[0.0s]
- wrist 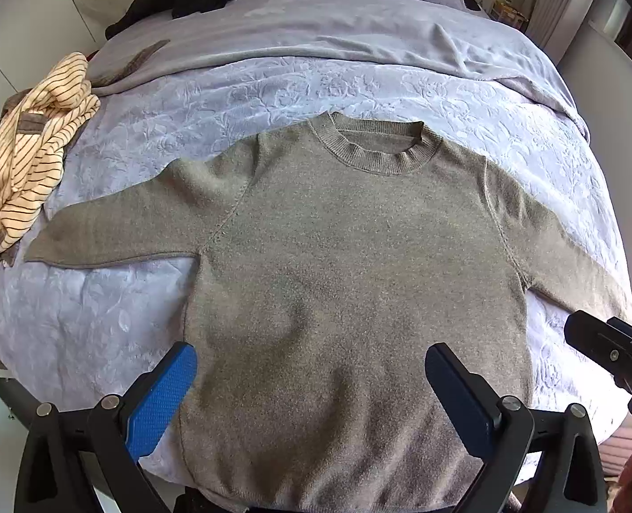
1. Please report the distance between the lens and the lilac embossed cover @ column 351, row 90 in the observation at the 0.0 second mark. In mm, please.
366 millimetres
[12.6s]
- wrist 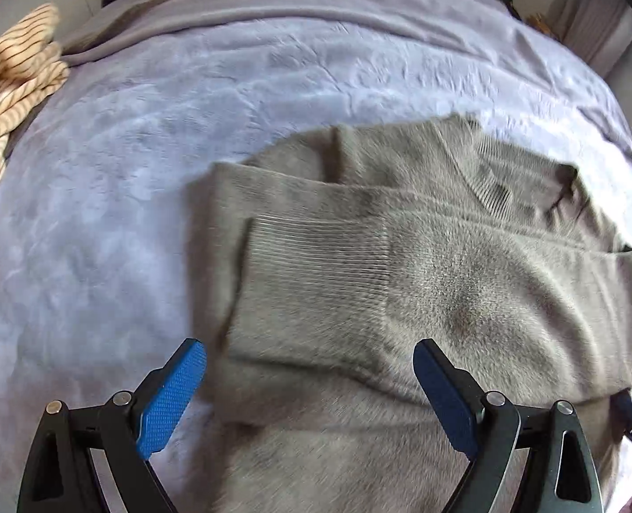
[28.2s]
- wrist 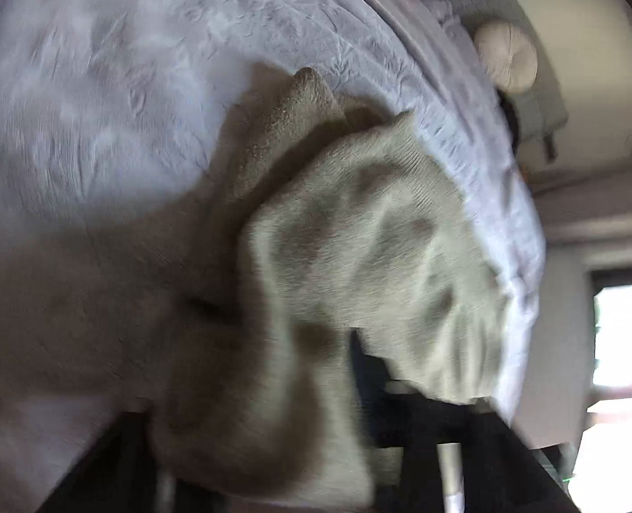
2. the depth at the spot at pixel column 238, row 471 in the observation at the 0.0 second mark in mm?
208 millimetres
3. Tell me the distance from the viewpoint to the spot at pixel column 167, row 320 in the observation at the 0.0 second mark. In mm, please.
289 millimetres
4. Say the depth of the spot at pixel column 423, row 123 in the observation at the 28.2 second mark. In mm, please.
270 millimetres
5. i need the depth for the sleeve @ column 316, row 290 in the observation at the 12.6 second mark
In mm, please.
135 millimetres
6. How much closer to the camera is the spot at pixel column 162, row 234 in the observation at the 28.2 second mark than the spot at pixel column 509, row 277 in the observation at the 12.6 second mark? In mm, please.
48 millimetres
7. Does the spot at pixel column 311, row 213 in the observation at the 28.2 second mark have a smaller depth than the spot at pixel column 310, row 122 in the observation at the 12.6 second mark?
yes
